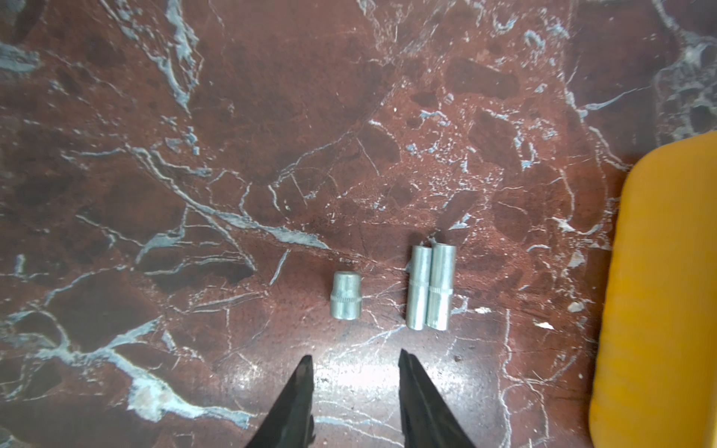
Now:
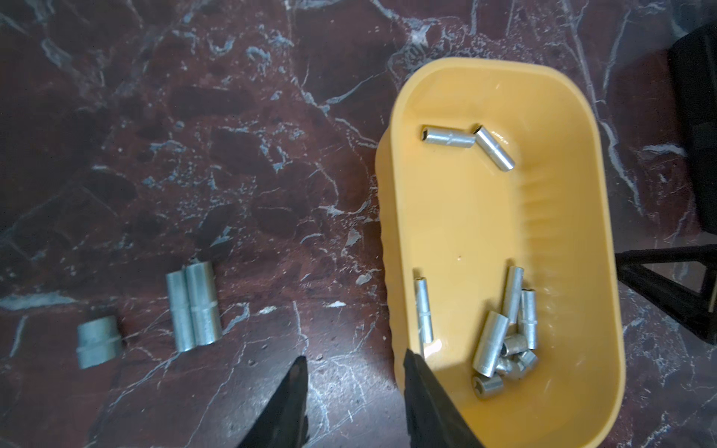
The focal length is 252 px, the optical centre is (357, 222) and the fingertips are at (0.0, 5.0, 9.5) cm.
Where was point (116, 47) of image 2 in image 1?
[414, 5]
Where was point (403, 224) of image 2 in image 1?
out of view
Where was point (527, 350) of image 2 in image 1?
out of view
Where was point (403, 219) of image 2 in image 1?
out of view
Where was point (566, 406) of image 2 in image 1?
out of view
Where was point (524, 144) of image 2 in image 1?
out of view
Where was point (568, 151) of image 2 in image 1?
out of view
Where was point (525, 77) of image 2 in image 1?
out of view
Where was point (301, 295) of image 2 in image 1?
[516, 306]
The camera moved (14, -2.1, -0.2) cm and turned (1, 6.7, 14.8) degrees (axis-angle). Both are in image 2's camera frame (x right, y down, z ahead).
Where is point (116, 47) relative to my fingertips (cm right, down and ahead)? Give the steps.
Same point in image 1: (414, 5)
Lens distortion: small
With the camera's turn undone = (414, 5) rotated by (-1, -6.7, -14.8) degrees = (328, 10)
Disparity in x = 328 − 116 = 212 px
Pixels from centre = 328 − 357 = -29 px
Depth = (focal length × move right − pixels from centre × move ahead) ÷ disparity = (252 × 14 − (-29) × (-0.2)) ÷ 212 = (3528 − 5.8) ÷ 212 = 3522.2 ÷ 212 = 16.6 cm
Right of the camera ≈ -16.0 cm
Down from the camera ≈ -10.9 cm
Offset = (right, down, depth) − fingertips = (-16.0, -10.9, 16.6) − (0.0, 5.0, 9.5) = (-16.0, -15.9, 7.1) cm
Between the fingers? no
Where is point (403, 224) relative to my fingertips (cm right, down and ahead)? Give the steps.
Same point in image 1: out of view, so can't triangulate
Depth ≈ 13.9 cm
Right of the camera = (x − centre x) × depth ÷ focal length = (403 − 357) × 13.9 ÷ 252 = 2.5 cm
Down from the camera = (y − centre y) × depth ÷ focal length = (224 − 222) × 13.9 ÷ 252 = 0.1 cm
Offset = (right, down, depth) − fingertips = (2.5, 0.1, 13.9) − (0.0, 5.0, 9.5) = (2.5, -4.9, 4.4) cm
Between the fingers? no
